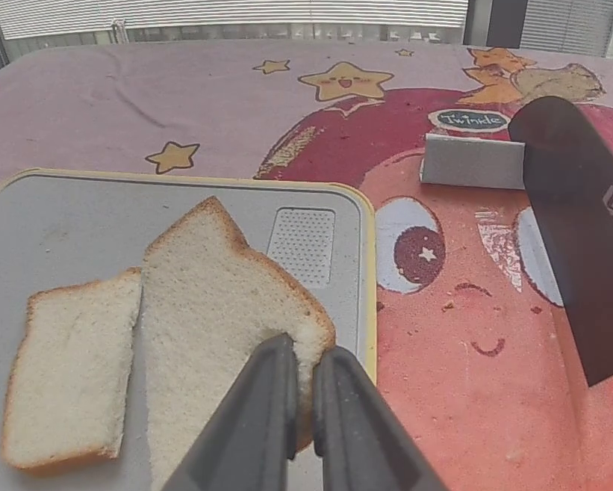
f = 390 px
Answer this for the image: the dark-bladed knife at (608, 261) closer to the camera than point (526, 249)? Yes.
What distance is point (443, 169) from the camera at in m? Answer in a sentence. I'd say 0.212 m.
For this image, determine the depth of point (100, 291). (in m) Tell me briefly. Close to 0.163 m.
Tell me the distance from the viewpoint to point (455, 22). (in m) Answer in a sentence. The camera is 0.705 m from point (455, 22).
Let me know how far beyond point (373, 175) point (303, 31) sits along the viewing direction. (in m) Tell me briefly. Around 0.565 m, I think.
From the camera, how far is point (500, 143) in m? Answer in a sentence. That's 0.200 m.
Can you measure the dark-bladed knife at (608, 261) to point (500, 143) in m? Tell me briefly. Roughly 0.096 m in a straight line.
